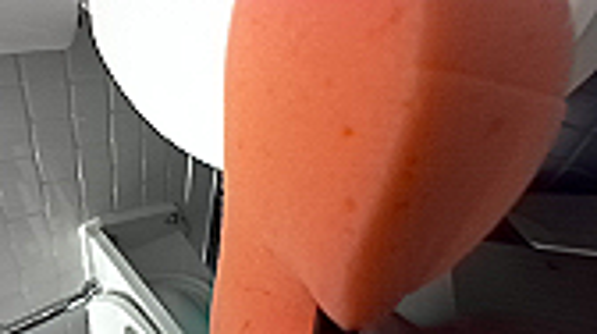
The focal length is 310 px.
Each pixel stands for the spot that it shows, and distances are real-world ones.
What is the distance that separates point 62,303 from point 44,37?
2.332 feet

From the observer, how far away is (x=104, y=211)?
0.890m

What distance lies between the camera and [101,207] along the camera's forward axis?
878 millimetres

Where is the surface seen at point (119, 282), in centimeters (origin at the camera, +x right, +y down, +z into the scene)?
(-42.5, 28.0, 76.8)

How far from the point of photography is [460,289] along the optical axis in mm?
366

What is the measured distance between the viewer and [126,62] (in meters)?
0.349

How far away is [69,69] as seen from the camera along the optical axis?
668 mm

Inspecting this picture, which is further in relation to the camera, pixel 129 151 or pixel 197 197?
pixel 197 197

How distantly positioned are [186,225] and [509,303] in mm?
1038

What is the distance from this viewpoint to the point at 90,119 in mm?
746

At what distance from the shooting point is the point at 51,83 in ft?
2.158

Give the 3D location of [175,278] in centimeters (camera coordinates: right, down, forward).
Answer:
(-33.7, 32.3, 91.5)

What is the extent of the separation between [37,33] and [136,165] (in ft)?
1.561

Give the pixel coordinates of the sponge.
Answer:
(382, 161)

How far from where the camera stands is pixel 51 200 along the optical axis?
0.771 metres

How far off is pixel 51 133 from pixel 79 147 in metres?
0.071

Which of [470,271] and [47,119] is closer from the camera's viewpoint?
[470,271]

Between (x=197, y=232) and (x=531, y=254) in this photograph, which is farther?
(x=197, y=232)
